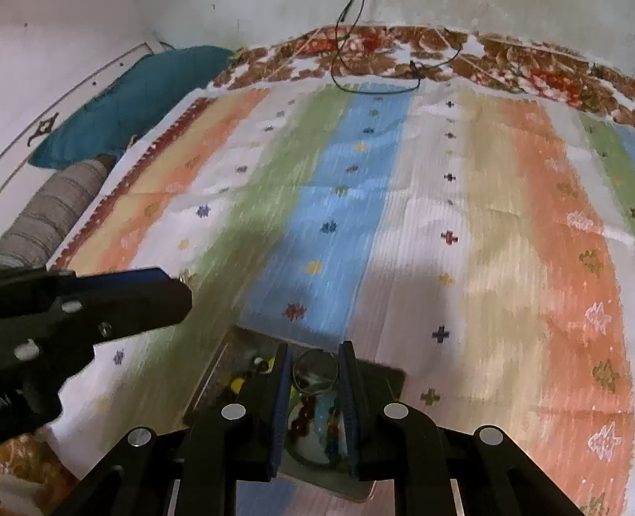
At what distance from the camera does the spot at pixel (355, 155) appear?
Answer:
44.7cm.
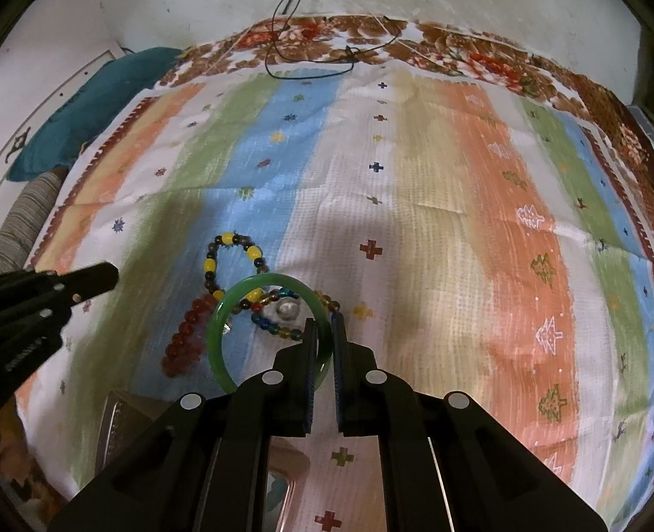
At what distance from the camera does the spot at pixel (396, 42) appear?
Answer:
47.0cm.
